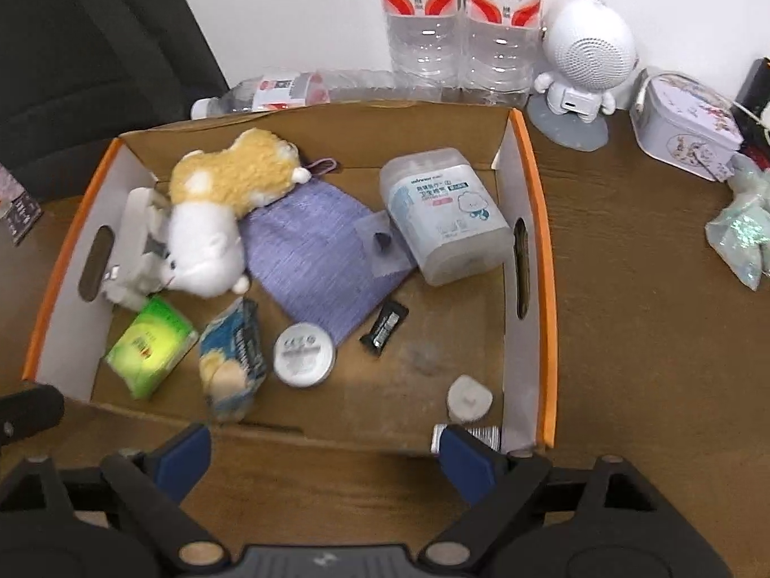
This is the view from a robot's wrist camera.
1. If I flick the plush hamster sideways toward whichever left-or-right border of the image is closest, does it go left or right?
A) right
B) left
B) left
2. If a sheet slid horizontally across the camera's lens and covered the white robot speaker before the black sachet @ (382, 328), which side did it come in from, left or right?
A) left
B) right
B) right
